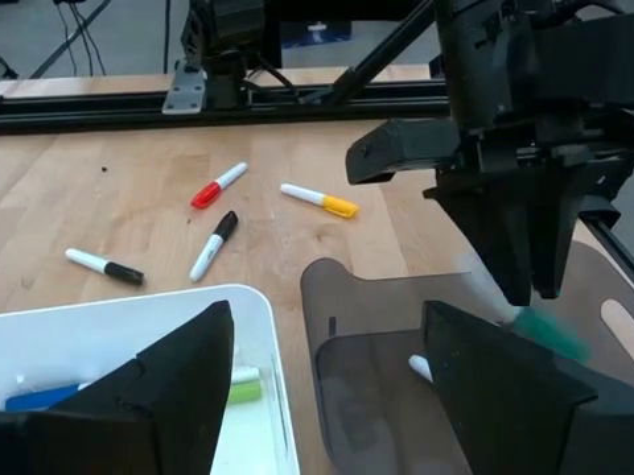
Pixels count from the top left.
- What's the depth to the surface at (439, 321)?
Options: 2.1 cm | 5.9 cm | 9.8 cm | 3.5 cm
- 9.8 cm
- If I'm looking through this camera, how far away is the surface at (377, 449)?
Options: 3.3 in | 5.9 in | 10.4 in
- 10.4 in
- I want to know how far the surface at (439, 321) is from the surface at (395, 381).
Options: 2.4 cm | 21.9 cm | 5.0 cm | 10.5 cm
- 21.9 cm
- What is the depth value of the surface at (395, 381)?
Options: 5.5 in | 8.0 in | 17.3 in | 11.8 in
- 11.8 in
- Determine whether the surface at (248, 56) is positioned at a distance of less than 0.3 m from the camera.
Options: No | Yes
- No
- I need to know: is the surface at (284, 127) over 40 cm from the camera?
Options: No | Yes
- Yes
